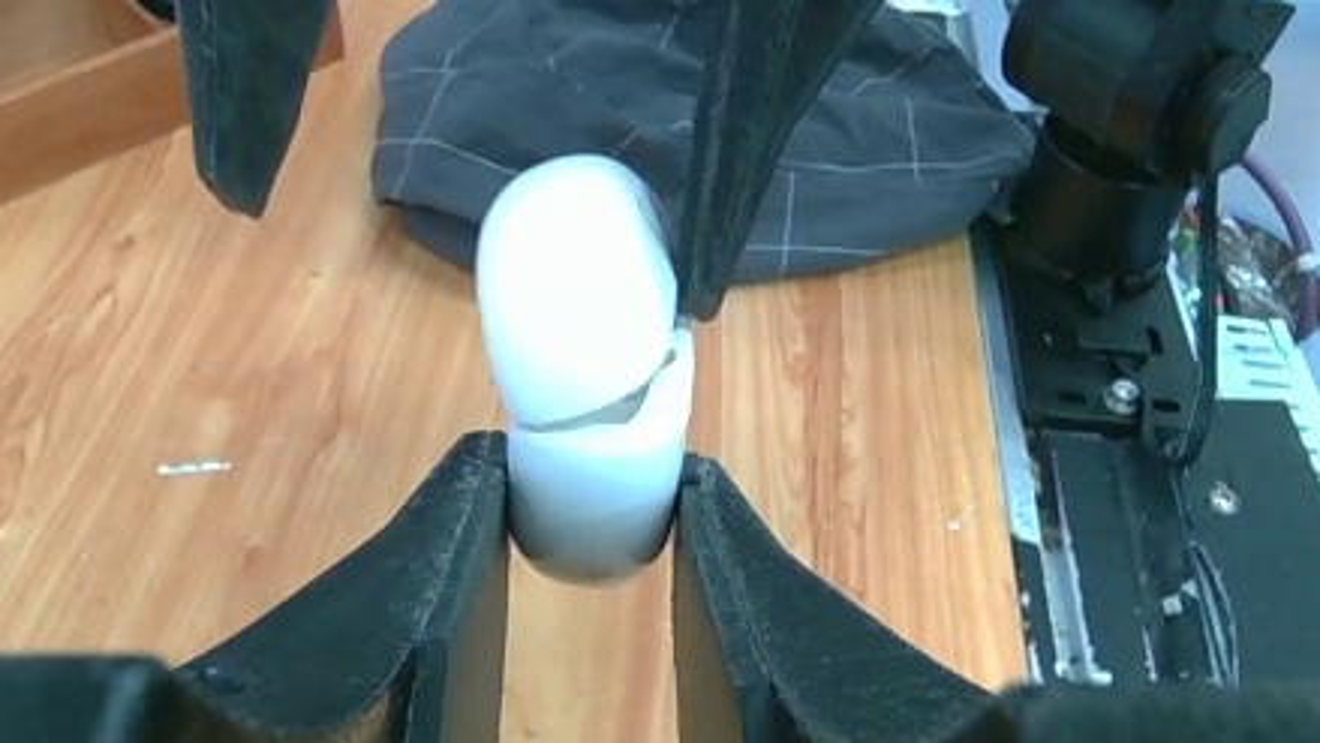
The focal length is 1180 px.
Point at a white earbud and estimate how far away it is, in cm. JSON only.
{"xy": [587, 344], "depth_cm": 12.6}
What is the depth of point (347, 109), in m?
0.589
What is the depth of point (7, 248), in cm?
51.2
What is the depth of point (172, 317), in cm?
48.3
